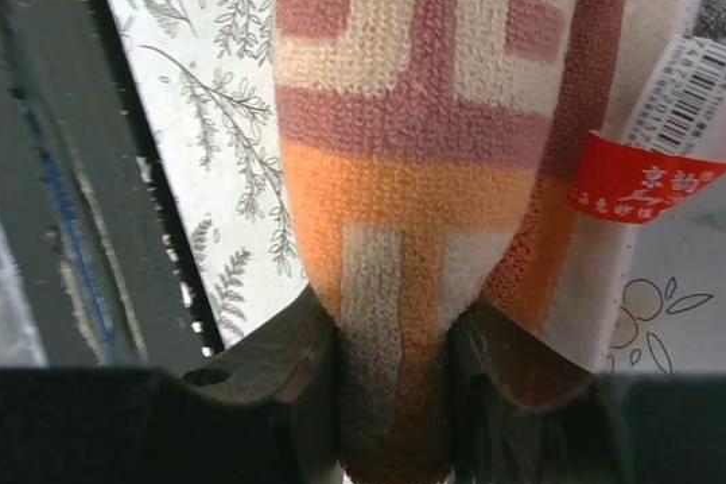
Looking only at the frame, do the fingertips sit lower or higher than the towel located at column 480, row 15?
In the frame, the fingertips appear lower than the towel located at column 480, row 15.
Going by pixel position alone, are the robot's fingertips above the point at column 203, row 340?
Yes.
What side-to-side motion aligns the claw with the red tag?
0.044 m right, roughly.
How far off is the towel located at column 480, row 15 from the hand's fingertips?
Estimated at 0.078 m.
